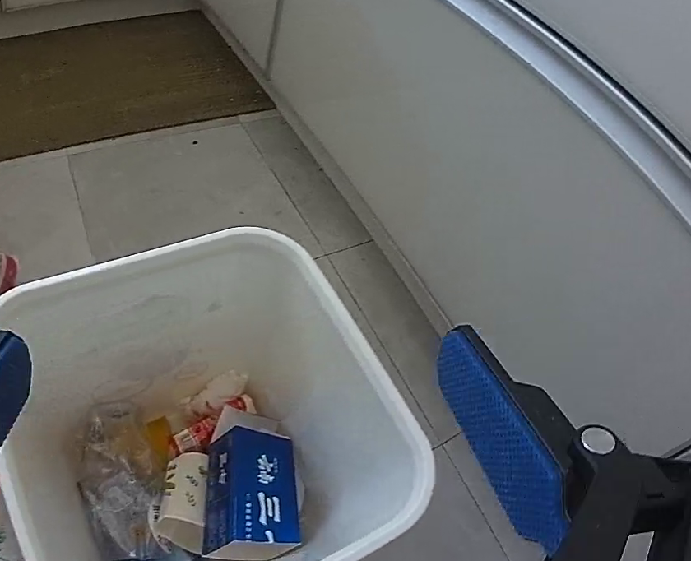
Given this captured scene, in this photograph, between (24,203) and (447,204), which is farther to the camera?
(24,203)

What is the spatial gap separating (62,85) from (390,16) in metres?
0.622

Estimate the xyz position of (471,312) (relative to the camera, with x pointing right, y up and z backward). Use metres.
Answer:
(0.138, -0.037, -0.541)

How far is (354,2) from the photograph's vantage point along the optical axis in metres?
0.531

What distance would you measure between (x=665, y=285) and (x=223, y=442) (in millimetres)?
376

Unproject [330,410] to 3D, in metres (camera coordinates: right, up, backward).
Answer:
(-0.009, -0.097, -0.372)

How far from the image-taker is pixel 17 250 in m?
0.564

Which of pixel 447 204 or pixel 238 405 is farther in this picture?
pixel 447 204

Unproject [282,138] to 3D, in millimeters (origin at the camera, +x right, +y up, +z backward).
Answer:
(-103, 238, -825)

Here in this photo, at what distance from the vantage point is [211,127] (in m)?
0.794

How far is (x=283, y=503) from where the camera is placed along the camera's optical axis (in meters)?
0.379

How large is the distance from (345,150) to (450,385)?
57.2cm

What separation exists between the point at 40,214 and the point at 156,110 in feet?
0.952

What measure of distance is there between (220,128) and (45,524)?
0.700m

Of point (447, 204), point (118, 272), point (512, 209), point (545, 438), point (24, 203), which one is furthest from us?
point (24, 203)

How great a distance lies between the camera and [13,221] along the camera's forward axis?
1.921ft

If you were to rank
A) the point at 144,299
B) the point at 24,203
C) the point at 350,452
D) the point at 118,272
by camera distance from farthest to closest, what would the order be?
the point at 24,203 → the point at 350,452 → the point at 144,299 → the point at 118,272

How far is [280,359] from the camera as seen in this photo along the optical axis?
41.4 cm

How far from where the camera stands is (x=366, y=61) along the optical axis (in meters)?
0.551

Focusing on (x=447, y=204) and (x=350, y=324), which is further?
(x=447, y=204)

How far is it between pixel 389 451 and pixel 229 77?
0.791 metres

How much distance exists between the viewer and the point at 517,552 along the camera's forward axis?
0.531 metres

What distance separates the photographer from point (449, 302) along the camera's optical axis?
0.570 metres
